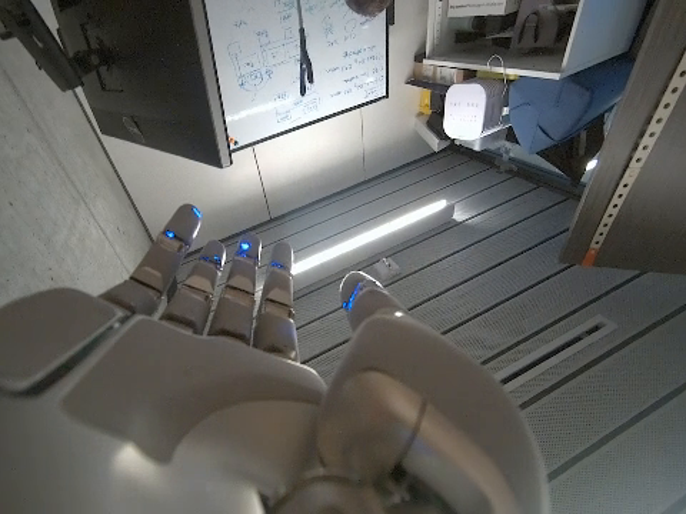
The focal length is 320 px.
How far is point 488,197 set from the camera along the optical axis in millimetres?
2374

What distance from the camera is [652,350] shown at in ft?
4.845

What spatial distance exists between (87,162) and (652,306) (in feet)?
8.675

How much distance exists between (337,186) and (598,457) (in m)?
2.036

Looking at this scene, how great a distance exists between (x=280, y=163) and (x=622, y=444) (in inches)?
84.17

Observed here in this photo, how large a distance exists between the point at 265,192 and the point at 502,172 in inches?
69.59

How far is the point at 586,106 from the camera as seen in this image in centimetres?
162.0

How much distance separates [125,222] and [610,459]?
2.282m

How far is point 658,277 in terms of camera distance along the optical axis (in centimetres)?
173.4

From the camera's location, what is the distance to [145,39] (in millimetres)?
523

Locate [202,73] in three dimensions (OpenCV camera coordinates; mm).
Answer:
(-234, -281, 498)

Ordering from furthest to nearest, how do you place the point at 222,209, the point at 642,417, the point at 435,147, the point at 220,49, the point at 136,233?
1. the point at 435,147
2. the point at 222,209
3. the point at 136,233
4. the point at 220,49
5. the point at 642,417

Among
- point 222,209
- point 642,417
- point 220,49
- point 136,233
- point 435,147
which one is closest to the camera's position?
point 642,417

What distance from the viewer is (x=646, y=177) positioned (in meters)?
1.389

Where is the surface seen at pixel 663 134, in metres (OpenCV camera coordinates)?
(1.077, -0.384, 1.298)

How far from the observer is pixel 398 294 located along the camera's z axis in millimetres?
1819

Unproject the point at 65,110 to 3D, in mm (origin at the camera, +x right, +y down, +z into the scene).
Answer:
(-1299, -637, 1303)

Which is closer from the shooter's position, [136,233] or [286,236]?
[136,233]

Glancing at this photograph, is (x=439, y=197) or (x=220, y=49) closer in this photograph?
(x=220, y=49)

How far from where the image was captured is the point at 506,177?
2530 mm

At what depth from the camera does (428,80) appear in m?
2.406

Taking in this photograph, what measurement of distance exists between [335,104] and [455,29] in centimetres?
97.3

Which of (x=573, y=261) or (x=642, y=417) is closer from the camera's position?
(x=642, y=417)
